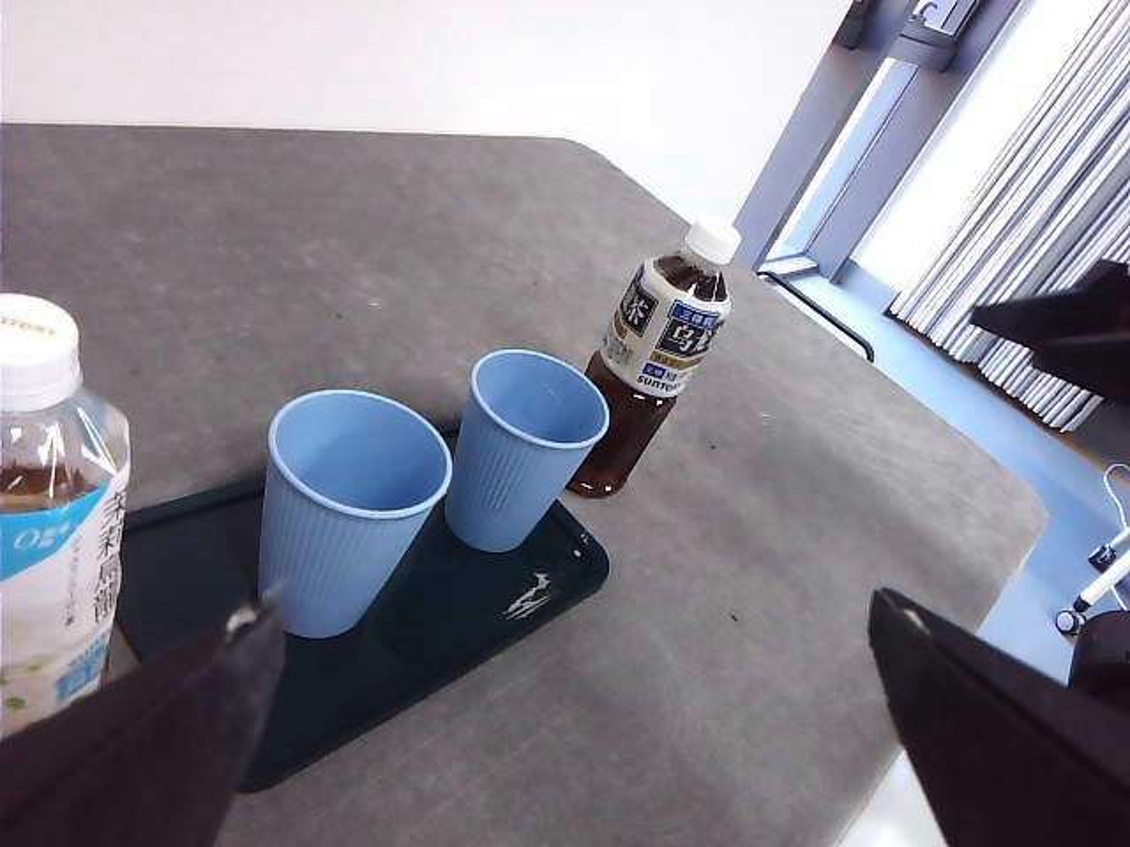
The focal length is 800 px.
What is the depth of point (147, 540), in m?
0.417
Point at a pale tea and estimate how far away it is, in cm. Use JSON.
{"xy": [53, 512], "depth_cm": 22.1}
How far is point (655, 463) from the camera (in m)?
0.656
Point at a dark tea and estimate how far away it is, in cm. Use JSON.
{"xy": [657, 374], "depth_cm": 51.9}
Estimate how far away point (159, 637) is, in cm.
38.1
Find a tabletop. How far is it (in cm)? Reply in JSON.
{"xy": [354, 249], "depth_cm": 71.7}
